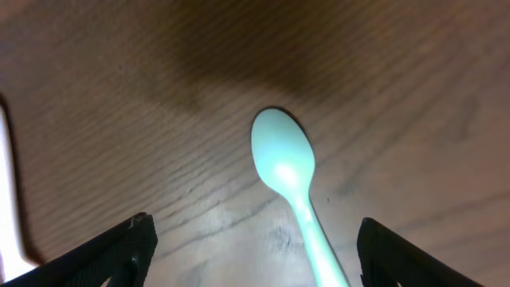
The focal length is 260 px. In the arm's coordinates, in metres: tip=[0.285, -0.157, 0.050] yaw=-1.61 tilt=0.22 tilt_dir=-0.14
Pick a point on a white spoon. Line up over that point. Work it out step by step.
White spoon: at (284, 159)
Where the gripper would land: (250, 179)
Offset right in the picture ~ 0.018 m
Offset up in the picture ~ 0.016 m
Picture right, in the arm's axes = (cos(yaw), sin(yaw)) = (cos(-1.61), sin(-1.61)) = (-0.039, -0.999)
Picture up, in the arm's axes = (-sin(yaw), cos(yaw)) = (0.999, -0.039)
Move = offset right * picture right + offset up * picture up = 0.018 * (-0.039, -0.999) + 0.016 * (0.999, -0.039) = (0.015, -0.019) m
Target = tip + move = (0.285, -0.157) + (0.015, -0.019) = (0.300, -0.176) m
Length of the move = sqrt(0.015**2 + (-0.019)**2) = 0.024 m
Already lined up (within 0.02 m)? 0.024 >= 0.02, so no
